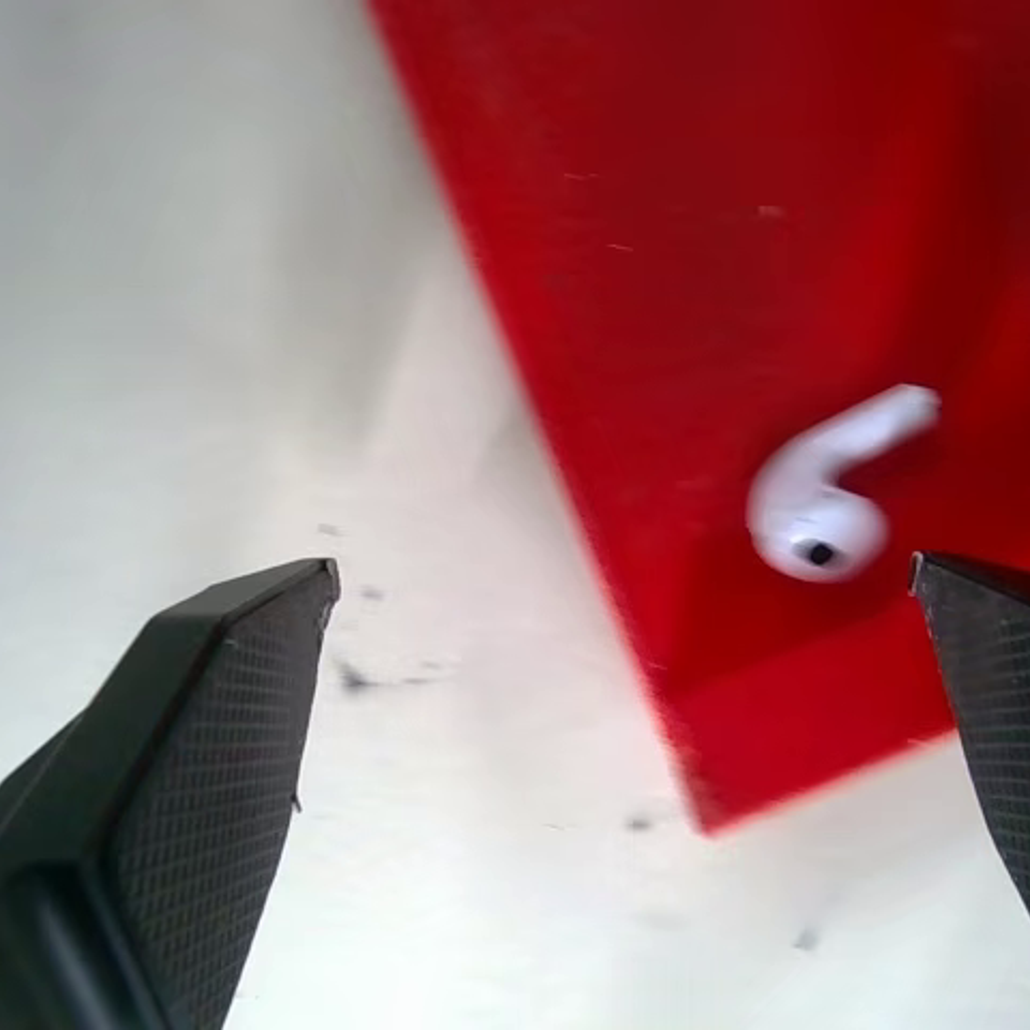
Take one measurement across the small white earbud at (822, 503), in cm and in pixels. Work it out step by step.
Actual span ≈ 3.2 cm
Edge pixels: (793, 577), (864, 402)
Span in pixels = √((864 - 793)² + (577 - 402)²) = 189 px
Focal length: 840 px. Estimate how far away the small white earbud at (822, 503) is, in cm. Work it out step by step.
Depth = focal length · actual span / span in pixels = 840 · 3.2 / 189 = 14.2 cm
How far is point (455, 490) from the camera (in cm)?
14.7
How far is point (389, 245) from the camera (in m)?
0.137
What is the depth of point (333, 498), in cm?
14.7
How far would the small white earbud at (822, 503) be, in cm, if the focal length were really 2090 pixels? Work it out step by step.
Depth = focal length · actual span / span in pixels = 2090 · 3.2 / 189 = 35.4 cm
